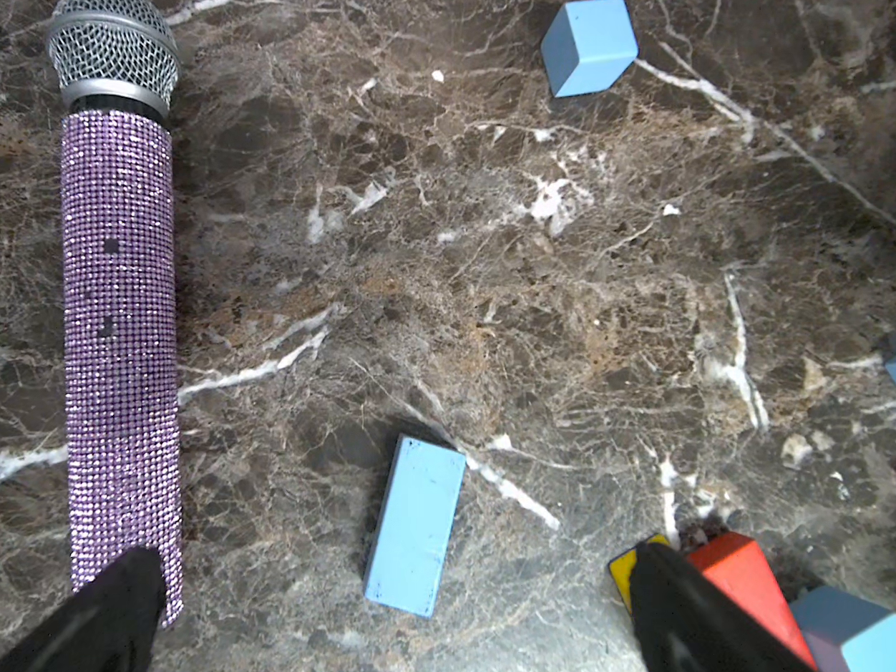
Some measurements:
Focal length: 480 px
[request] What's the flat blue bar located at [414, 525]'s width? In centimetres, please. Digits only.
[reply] 3.0
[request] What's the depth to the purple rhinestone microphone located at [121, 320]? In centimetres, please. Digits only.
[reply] 17.6
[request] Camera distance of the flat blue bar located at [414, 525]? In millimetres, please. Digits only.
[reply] 196
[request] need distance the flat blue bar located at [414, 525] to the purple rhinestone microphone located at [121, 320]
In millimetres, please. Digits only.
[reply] 135
